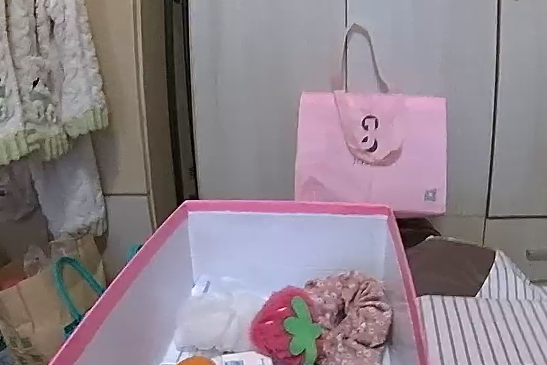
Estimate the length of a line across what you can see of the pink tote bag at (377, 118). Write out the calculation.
Actual span ~ 30.6 cm
Edge pixels: (299, 114), (446, 122)
Apparent span = sqrt((446 - 299)**2 + (122 - 114)**2) = 147 px
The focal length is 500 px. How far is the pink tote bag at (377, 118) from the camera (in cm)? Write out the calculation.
Depth = focal length * actual span / apparent span = 500 * 30.6 / 147 = 104.1 cm
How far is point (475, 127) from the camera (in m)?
1.110
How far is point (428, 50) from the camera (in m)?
1.036
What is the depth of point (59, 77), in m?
0.960
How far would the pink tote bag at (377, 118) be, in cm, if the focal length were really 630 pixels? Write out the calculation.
Depth = focal length * actual span / apparent span = 630 * 30.6 / 147 = 131.1 cm
